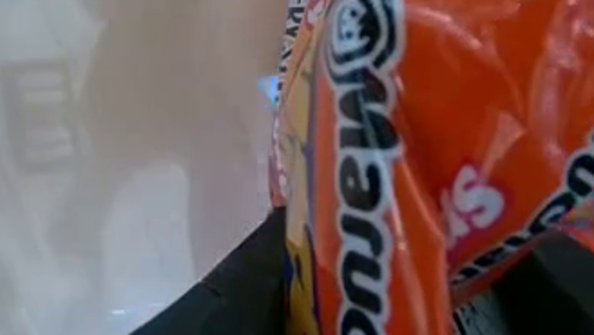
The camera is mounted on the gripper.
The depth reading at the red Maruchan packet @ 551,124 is 0.059 m.
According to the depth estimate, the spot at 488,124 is 0.059 m from the camera.
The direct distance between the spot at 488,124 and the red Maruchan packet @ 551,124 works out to 0.006 m.
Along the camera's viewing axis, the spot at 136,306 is 0.168 m out.
